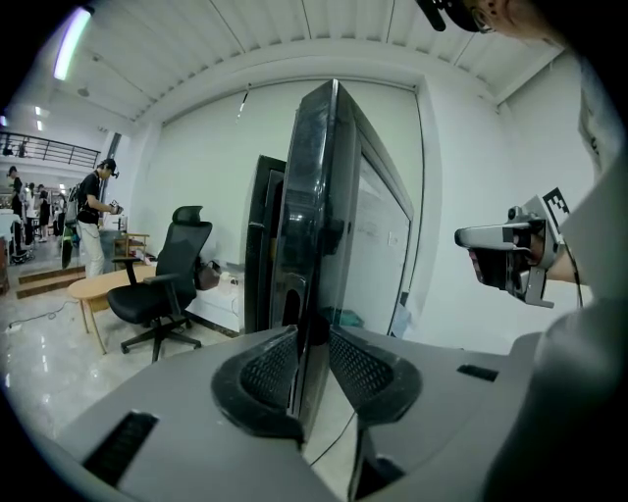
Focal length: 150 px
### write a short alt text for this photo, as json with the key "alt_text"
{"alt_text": "fisheye gripper view of a bright indoor space with a glossy black panel between the jaws, an office chair and people in the background"}

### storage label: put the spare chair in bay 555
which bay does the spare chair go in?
bay 555

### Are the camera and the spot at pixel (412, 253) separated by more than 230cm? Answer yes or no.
no

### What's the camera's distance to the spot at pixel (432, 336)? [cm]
approximately 74.3cm

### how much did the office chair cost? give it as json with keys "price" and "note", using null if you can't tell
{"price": null, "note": "can't tell the price from a photo"}

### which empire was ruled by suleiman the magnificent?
the ottoman empire

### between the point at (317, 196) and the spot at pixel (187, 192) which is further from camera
the spot at pixel (187, 192)

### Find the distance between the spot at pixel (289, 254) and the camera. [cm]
approximately 10.0cm

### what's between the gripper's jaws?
a glossy black upright panel

